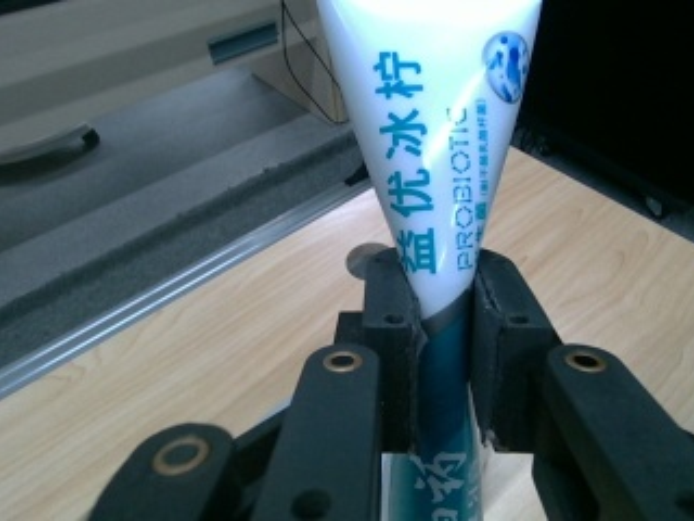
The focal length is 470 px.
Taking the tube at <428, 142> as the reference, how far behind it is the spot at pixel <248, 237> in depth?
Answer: 1.30 metres.
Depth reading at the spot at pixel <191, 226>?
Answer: 1.43 metres.
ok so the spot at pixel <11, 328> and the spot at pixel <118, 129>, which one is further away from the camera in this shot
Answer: The spot at pixel <118, 129>.
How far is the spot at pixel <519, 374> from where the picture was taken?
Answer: 0.08 metres.
